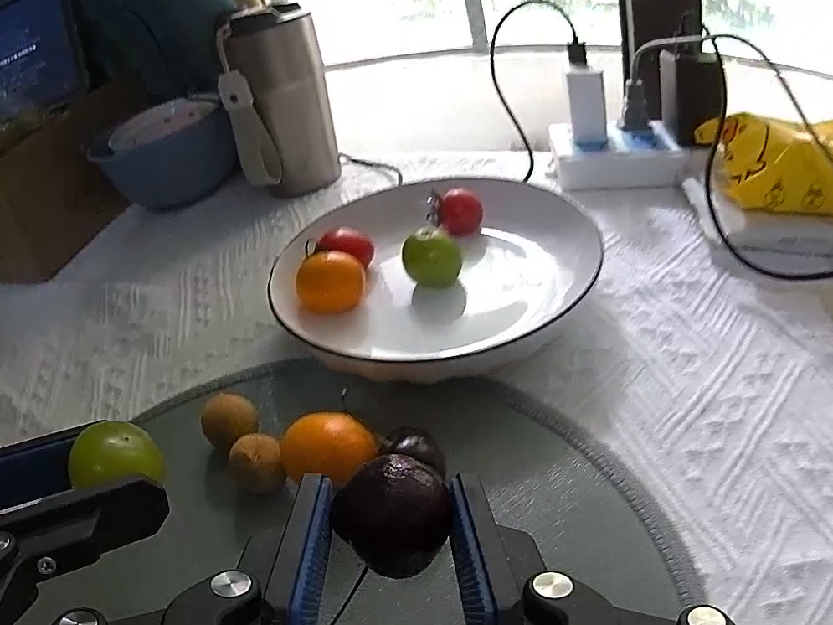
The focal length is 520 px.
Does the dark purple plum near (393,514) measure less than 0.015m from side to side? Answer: No
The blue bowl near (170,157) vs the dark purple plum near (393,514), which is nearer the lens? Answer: The dark purple plum
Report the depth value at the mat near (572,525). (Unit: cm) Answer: 16.8cm
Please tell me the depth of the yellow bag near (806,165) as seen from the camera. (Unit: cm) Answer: 20.8cm
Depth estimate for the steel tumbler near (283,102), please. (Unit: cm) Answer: 36.3cm
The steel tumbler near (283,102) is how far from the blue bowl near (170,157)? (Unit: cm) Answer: 12.0cm
